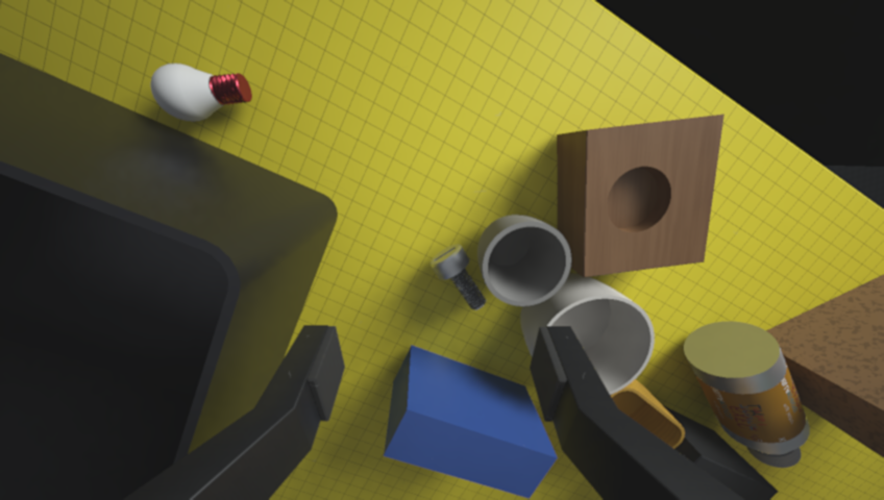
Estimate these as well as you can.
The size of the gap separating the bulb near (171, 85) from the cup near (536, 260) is 14.3 centimetres.
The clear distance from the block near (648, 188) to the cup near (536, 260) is 1.3 centimetres.
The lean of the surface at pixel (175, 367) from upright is 90 degrees.
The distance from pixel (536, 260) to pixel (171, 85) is 20.9 centimetres.
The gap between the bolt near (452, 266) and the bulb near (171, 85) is 13.1 centimetres.
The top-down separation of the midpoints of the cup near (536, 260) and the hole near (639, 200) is 6.9 centimetres.
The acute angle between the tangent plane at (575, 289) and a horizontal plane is 88 degrees.
